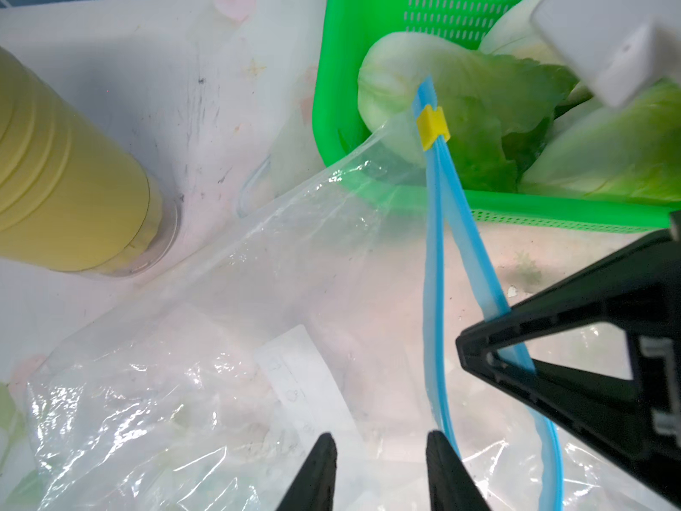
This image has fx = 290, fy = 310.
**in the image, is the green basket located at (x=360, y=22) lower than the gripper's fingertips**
nope

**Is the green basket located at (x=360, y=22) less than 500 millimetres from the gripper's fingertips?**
yep

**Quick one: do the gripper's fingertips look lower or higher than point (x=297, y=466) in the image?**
higher

